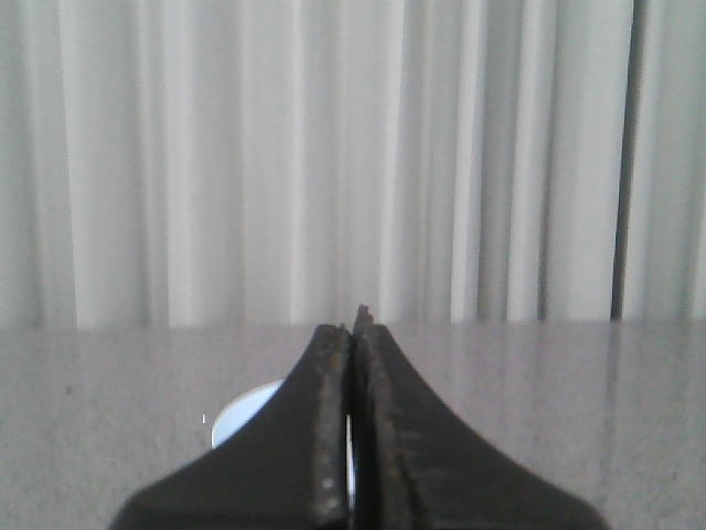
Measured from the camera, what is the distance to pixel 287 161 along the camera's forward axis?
0.750m

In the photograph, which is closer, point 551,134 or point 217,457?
point 217,457

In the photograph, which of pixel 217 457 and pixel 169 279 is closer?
pixel 217 457

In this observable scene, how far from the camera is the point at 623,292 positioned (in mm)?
822

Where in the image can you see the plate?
(245, 410)

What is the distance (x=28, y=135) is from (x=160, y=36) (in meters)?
0.223

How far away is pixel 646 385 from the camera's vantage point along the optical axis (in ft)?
1.856

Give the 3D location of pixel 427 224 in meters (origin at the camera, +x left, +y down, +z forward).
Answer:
(-0.108, -0.023, 0.796)

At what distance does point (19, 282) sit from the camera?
749 mm

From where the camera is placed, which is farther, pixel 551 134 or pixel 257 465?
pixel 551 134

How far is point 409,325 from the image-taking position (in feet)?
2.565

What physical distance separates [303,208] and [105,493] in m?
0.445

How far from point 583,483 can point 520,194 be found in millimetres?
466

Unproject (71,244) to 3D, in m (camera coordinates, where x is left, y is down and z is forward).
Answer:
(0.379, 0.006, 0.731)

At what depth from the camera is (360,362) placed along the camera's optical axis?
11.1 centimetres

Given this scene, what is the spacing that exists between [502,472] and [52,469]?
44.7cm

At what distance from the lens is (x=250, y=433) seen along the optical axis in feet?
0.247

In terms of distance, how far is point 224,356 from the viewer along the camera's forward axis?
0.652 m
